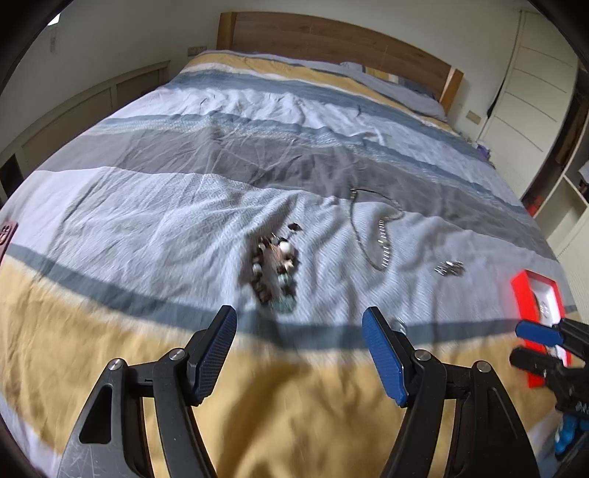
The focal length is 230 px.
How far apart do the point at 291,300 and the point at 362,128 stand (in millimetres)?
533

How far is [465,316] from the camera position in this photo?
0.701 feet

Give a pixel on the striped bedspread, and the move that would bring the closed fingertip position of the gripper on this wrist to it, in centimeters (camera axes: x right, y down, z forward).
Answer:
(147, 205), offset (-18.4, -8.9, 9.7)

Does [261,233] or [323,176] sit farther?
[323,176]

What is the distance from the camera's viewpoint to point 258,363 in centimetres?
14.8

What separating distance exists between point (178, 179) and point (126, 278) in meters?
0.154

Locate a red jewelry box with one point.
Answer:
(530, 309)

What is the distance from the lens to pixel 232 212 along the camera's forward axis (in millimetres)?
238

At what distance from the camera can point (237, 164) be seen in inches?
12.01

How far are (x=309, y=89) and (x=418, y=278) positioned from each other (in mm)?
919

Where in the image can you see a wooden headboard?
(331, 40)

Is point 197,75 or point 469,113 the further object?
point 469,113

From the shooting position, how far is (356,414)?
13.8 centimetres

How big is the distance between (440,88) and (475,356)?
1.923 meters

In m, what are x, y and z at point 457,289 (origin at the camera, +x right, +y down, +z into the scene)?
(0.202, 0.050, 0.238)

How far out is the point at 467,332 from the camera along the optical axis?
19.8 cm

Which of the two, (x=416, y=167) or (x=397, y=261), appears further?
(x=416, y=167)

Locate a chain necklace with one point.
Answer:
[378, 235]

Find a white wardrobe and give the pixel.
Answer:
(534, 84)

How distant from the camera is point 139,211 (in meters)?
0.220

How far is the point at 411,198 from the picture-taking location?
0.344m

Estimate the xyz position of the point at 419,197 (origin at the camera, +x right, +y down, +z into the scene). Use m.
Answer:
(0.215, -0.095, 0.357)
